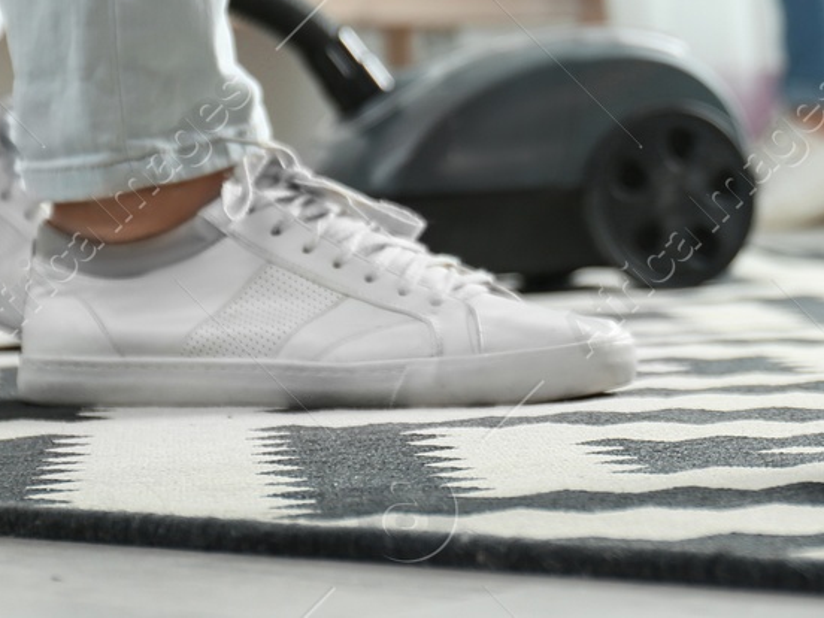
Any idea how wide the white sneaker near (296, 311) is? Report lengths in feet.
I'd put it at 0.4 feet.
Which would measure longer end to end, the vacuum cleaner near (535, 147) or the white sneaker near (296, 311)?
The vacuum cleaner is bigger in reality.
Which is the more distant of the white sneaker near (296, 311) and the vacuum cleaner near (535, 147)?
The vacuum cleaner, it's more distant.
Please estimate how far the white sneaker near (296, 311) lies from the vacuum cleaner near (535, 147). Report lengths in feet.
About 2.0 feet, straight-line.
